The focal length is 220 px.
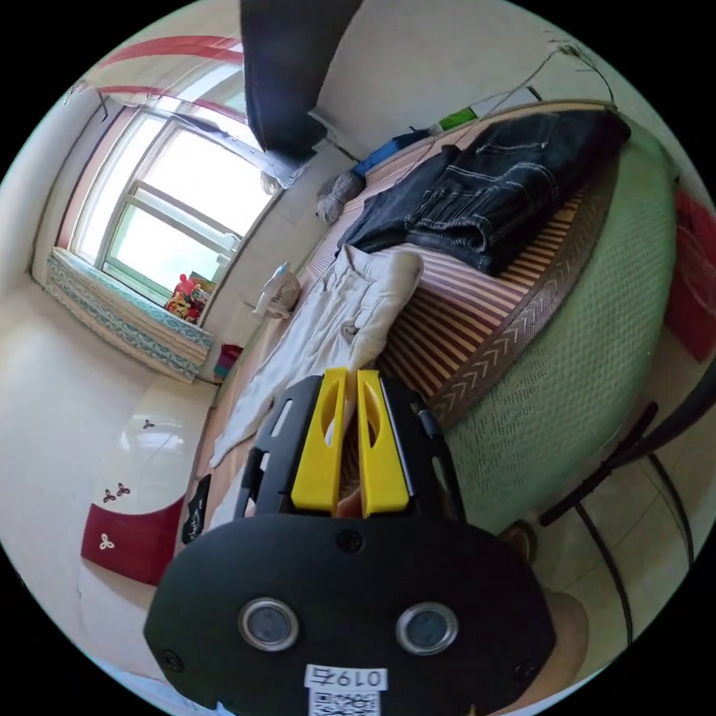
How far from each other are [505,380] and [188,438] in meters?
2.165

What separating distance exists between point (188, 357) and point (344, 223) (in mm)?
1952

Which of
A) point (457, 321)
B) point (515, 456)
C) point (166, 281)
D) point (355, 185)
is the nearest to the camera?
point (515, 456)

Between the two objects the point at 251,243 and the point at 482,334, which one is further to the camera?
the point at 251,243

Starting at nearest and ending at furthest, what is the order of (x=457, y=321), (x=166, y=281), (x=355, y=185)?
(x=457, y=321), (x=355, y=185), (x=166, y=281)

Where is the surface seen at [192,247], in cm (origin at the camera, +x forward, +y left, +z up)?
(176.6, 169.8, 117.4)

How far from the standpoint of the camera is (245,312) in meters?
1.987

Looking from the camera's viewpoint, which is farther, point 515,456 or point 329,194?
point 329,194

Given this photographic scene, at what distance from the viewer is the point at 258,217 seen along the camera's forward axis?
1635 millimetres

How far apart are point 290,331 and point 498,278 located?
0.679 metres

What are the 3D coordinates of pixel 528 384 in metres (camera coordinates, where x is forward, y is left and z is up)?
(0.166, -0.155, -0.021)

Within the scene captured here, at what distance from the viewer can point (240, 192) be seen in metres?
1.693

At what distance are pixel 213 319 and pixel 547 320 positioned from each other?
242.6cm

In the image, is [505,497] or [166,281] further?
[166,281]

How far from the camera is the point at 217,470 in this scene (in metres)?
0.856

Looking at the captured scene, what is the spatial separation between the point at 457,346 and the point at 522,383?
0.261 ft

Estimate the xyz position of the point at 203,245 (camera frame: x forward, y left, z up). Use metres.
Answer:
(1.797, 1.569, 1.176)

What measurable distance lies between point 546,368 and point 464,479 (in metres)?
0.128

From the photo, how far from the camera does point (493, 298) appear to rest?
219mm

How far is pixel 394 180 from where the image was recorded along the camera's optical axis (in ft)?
2.756

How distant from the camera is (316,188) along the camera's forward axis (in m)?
1.620

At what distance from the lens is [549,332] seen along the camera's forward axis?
0.164 m

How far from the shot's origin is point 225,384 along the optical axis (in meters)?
2.085
